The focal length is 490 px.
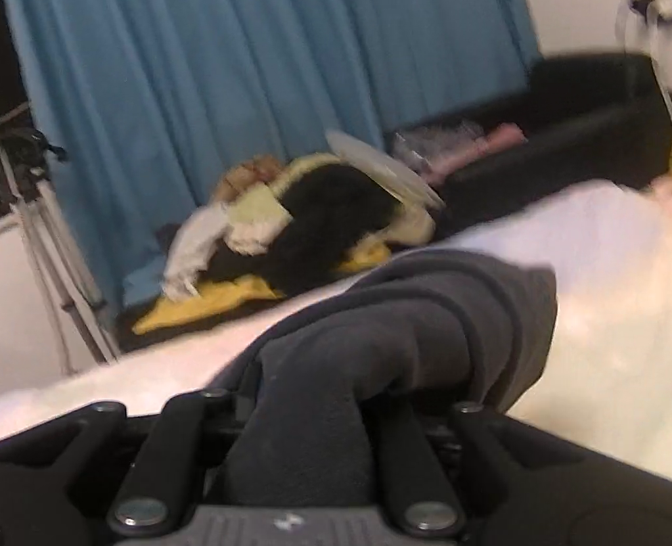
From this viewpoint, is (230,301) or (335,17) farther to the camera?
(335,17)

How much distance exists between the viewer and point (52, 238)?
130.9cm

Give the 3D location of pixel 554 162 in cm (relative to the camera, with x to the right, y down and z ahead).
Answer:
(46.9, -22.9, 95.8)

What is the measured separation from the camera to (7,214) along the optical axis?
1550mm

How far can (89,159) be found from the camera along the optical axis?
4.664ft

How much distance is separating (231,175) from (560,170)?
36.95 inches

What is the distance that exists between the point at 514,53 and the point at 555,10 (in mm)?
247

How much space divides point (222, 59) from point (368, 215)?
728 mm

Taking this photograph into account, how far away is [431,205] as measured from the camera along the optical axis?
1.250 metres

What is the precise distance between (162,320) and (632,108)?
1.270 m

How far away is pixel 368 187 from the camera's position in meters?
1.223

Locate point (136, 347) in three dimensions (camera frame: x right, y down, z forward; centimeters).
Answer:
(-48.1, 18.4, 111.9)

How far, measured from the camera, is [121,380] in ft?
1.980

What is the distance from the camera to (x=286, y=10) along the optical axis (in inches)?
54.78

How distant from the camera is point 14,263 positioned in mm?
1560

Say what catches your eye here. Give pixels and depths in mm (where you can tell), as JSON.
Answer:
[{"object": "dark garment", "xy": [403, 330]}, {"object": "bed", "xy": [659, 330], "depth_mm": 383}]

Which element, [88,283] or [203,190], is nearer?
[88,283]
